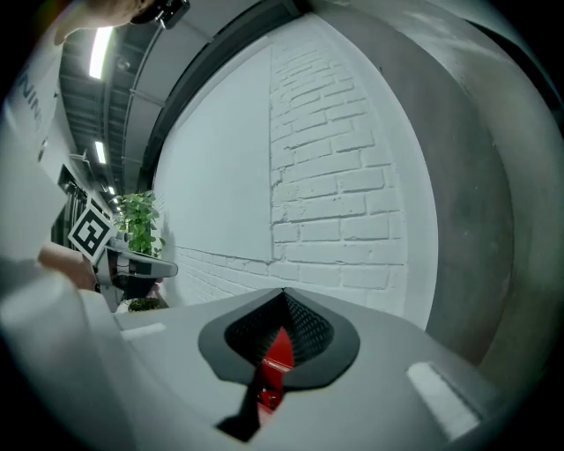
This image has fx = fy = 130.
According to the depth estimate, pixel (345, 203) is 322mm from the camera.
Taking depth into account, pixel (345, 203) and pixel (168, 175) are 1879mm apart.
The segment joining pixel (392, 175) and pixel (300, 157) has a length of 265mm.
